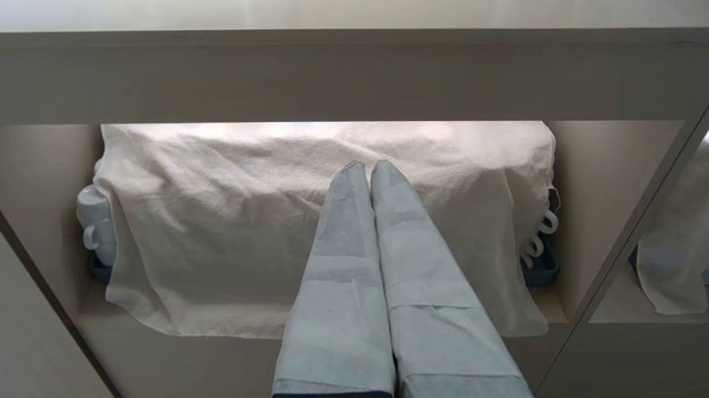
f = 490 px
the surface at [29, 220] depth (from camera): 65.7 centimetres
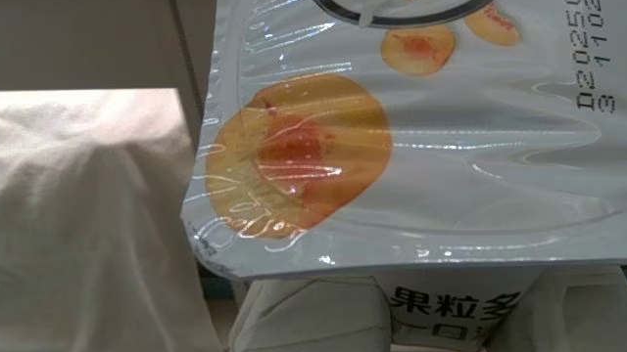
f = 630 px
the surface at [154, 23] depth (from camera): 46.7 centimetres
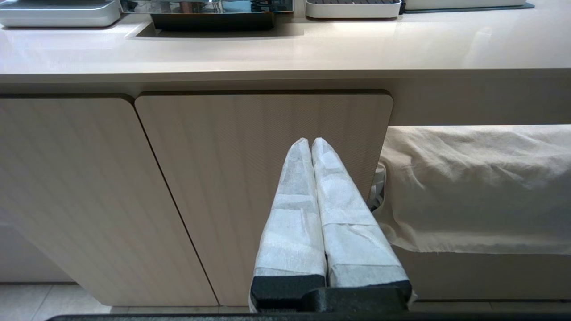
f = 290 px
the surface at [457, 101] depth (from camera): 46.5 centimetres
